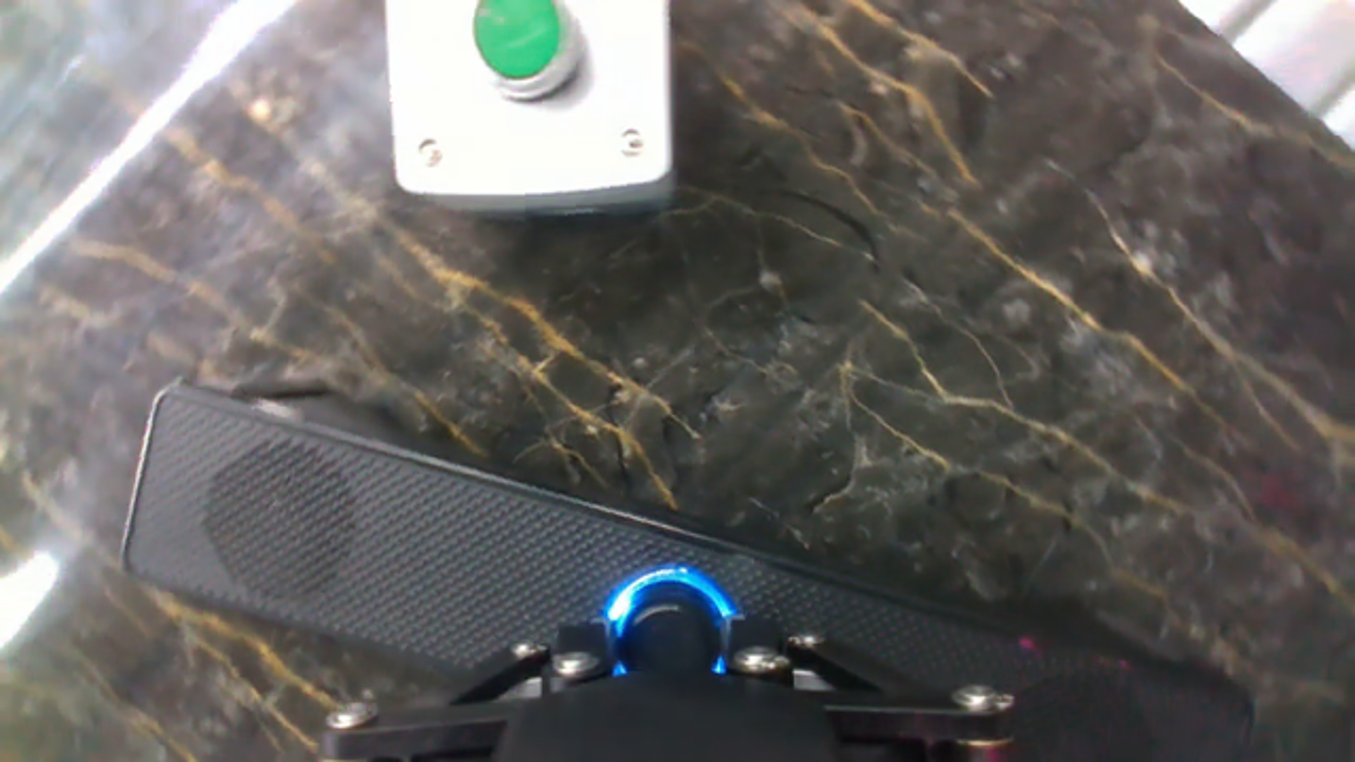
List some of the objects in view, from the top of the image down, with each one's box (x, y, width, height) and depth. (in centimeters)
1. white box with green button: [385, 0, 288, 212], 24.4 cm
2. black soundbar speaker: [123, 385, 1128, 377], 26.9 cm

